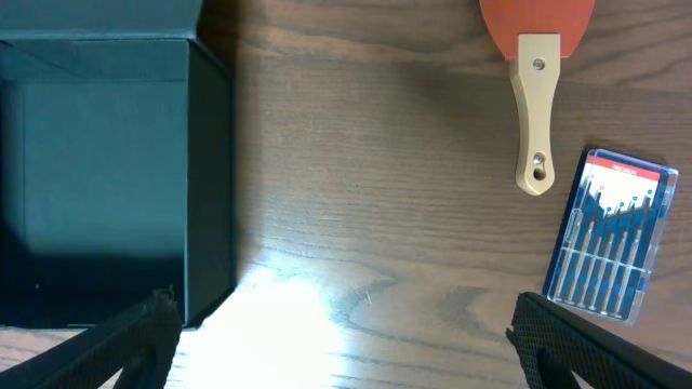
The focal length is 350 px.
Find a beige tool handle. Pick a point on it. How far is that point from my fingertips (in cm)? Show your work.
Where the fingertips would meet: pixel (342, 321), depth ≈ 9.5 cm
Beige tool handle: pixel (534, 65), depth ≈ 27.8 cm
Ahead = object depth - fingertip depth = 27.8 - 9.5 = 18.3 cm
Right of the fingertips ≈ 15.3 cm
Down from the fingertips ≈ -13.7 cm
Straight-line distance = sqrt(ahead^2 + right^2 + down^2) = sqrt(18.3^2 + 15.3^2 + (-13.7)^2) = 27.5 cm
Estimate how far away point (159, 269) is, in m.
0.291
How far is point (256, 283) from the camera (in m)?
0.295
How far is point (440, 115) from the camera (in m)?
0.293
